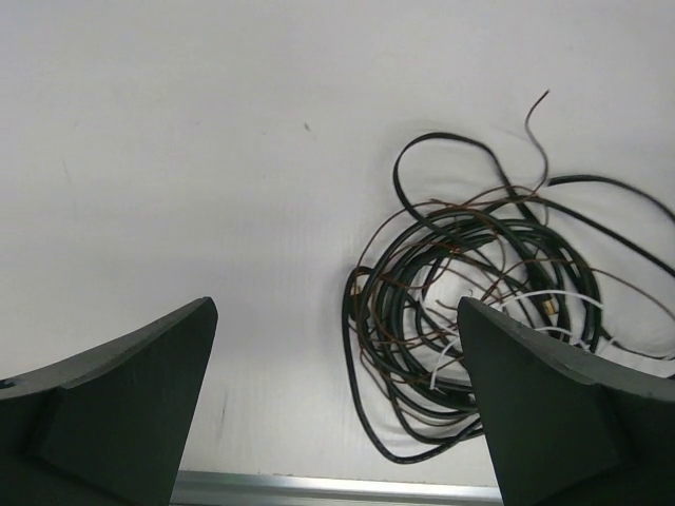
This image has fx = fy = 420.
**Distance of pixel (127, 359) from the lens?
A. 5cm B. 9cm**
B

**Could you tell me how far apart pixel (127, 359) and pixel (97, 36) really are?
A. 21cm B. 52cm C. 33cm D. 13cm**
C

**What's the camera depth reading for pixel (243, 62)?
A. 8cm B. 16cm C. 32cm**
C

